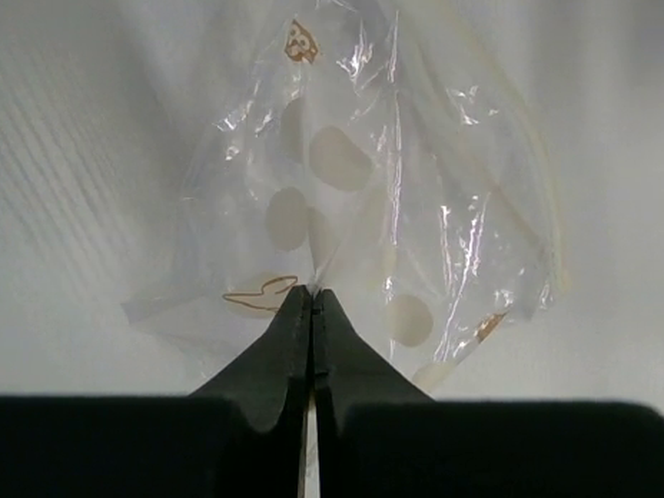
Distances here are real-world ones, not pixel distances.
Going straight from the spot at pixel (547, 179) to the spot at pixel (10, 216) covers 9.0 in.
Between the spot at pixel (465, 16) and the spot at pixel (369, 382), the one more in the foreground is the spot at pixel (369, 382).
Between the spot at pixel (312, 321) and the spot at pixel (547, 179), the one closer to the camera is the spot at pixel (312, 321).
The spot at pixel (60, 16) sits 7.0 in from the camera.
